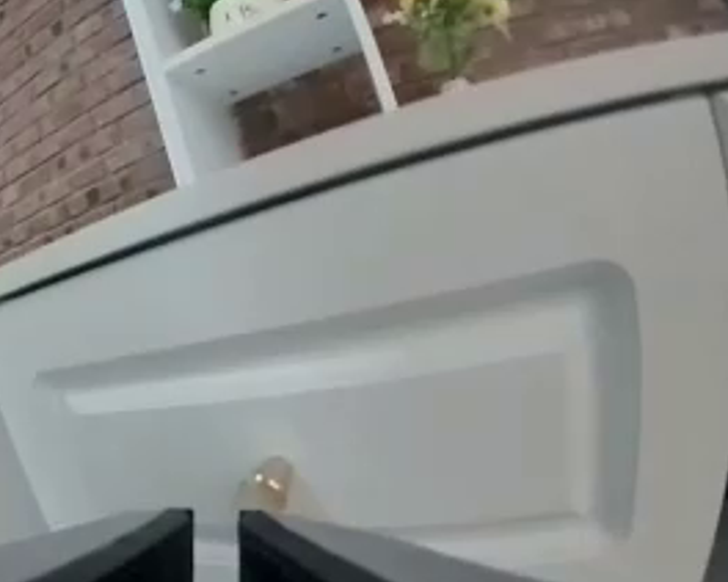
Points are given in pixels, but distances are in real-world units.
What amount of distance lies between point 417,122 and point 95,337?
0.541 ft

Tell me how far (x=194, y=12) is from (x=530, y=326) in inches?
24.82

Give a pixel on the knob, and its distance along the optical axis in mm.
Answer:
(271, 486), 165 mm

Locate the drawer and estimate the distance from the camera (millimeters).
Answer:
[434,340], 151 millimeters

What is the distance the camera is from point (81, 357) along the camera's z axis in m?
0.169

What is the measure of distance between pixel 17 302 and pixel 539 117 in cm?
24.5

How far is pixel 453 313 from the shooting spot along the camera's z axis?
0.148 metres

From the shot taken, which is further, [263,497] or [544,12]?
[544,12]

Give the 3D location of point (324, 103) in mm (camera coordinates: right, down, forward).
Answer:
(-61, -354, 761)

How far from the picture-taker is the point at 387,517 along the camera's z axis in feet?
0.561

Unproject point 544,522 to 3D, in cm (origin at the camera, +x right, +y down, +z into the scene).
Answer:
(8.0, 9.3, 16.5)

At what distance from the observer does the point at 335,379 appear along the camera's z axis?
6.22 inches

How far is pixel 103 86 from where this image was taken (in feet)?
2.581

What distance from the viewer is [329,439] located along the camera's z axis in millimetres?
165

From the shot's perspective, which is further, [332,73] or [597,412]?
[332,73]

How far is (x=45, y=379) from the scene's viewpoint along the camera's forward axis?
0.176 metres

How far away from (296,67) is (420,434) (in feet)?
2.147

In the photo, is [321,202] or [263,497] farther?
[263,497]

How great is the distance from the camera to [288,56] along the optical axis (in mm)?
588
